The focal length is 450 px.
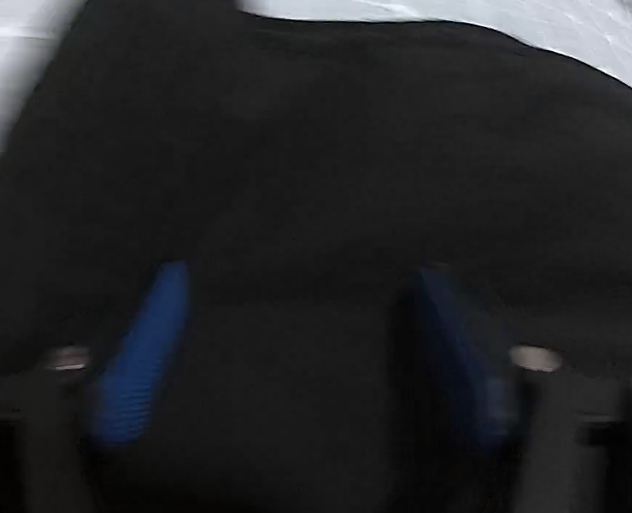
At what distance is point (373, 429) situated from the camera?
104 mm

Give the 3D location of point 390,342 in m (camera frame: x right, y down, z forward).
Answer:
(0.019, 0.023, 0.116)

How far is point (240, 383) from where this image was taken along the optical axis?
0.336 feet

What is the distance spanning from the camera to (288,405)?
0.337 feet

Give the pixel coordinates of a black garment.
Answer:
(351, 151)

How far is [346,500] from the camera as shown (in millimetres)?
94

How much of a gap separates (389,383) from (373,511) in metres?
0.033

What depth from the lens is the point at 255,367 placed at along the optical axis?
10.6 cm

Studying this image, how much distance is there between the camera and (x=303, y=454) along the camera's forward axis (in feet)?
0.321

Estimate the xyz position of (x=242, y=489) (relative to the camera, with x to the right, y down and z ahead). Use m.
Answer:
(-0.015, 0.052, 0.089)

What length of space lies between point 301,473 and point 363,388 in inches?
1.03

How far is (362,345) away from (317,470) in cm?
3.5

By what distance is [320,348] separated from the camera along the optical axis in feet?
0.370

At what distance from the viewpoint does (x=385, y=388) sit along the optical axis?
10.9cm
